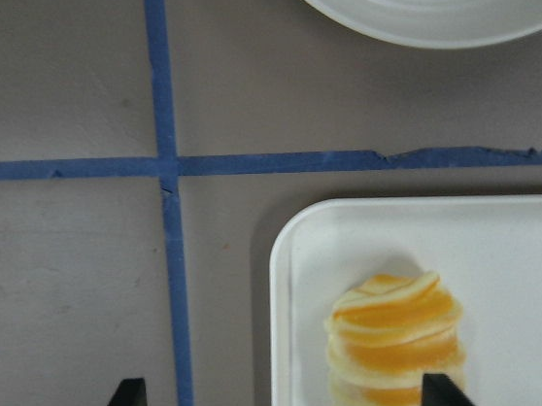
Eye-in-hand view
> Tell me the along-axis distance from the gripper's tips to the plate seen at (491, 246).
7.8 centimetres
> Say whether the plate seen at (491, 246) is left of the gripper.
no
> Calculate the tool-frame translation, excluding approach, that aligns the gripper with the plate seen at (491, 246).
right 11.3 centimetres / up 3.7 centimetres
